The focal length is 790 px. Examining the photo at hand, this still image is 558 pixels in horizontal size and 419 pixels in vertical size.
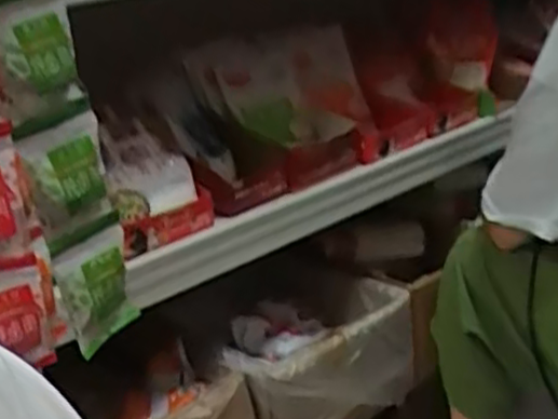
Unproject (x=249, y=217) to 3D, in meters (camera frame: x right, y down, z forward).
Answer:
(-0.042, 0.012, 1.128)

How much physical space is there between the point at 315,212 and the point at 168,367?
323 mm

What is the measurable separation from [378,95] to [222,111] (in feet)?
0.99

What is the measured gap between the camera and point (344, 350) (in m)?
1.13

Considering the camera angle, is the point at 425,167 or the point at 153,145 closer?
the point at 153,145

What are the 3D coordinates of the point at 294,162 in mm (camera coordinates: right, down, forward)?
(22, -68, 1143)

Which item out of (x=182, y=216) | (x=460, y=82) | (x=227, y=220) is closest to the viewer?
(x=182, y=216)

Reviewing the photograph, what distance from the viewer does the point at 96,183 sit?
766 mm

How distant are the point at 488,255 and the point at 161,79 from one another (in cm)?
52.8

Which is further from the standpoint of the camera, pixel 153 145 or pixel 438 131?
pixel 438 131

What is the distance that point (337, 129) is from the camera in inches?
49.71

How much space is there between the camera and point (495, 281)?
108.9 cm

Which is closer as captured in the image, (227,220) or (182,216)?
(182,216)

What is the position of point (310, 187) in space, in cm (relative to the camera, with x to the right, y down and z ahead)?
(4.7, -3.3, 118.3)

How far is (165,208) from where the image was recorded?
3.190 feet

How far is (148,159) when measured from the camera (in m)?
1.00

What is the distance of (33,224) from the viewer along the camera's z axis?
2.425ft

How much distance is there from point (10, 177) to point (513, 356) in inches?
26.44

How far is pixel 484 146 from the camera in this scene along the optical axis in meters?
1.36

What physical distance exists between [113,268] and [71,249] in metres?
0.05

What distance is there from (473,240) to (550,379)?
208mm

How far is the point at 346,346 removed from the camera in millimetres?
1131

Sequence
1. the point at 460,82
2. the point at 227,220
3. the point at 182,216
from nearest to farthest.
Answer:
the point at 182,216, the point at 227,220, the point at 460,82
